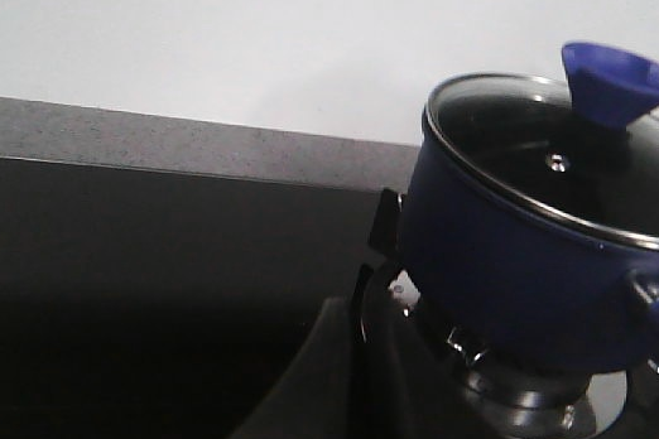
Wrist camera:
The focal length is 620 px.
### Align with the lid knob located at [614, 83]: left or right?
Right, judging by the image.

### How far forward of the tool tip is the lid knob located at [614, 83], along the tool axis? A rough figure will do.
Around 177 millimeters forward.

